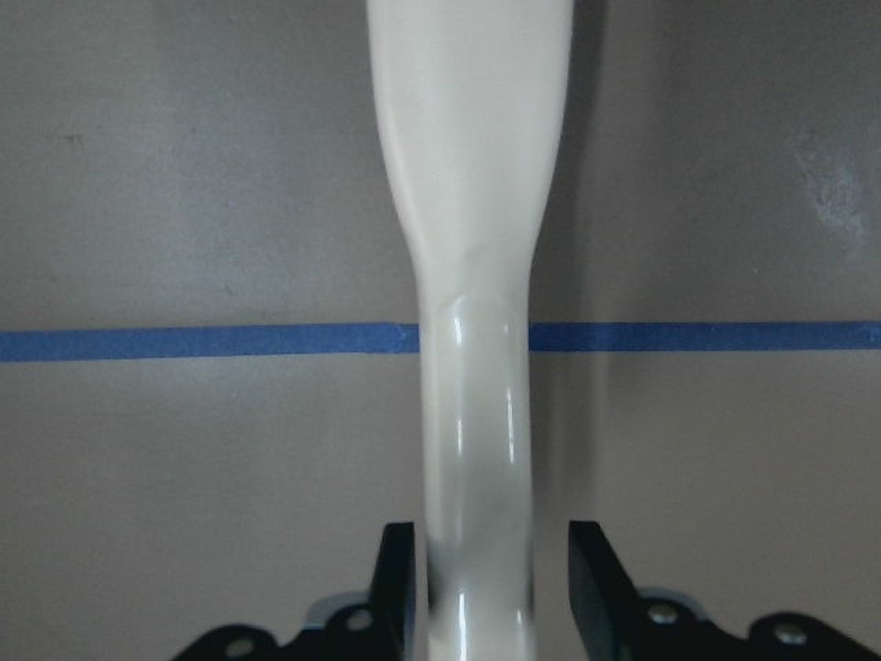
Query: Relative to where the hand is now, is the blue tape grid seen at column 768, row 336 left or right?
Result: Right.
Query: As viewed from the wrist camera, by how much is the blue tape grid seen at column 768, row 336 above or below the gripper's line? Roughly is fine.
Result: Up: 5 cm.
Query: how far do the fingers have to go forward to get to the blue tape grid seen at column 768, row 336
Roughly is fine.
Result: 5 cm.
